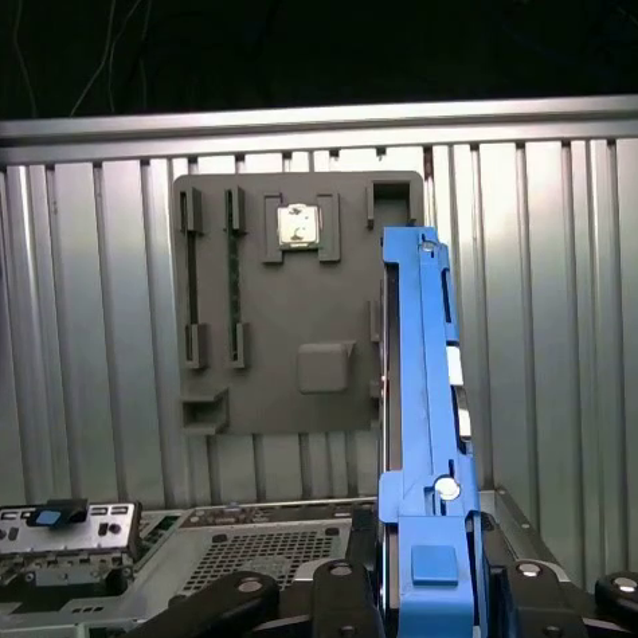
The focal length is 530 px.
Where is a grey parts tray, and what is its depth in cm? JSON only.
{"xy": [280, 251], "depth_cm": 43.3}
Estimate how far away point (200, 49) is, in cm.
124.2
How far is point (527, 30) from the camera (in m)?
1.275
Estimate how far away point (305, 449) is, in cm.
45.8
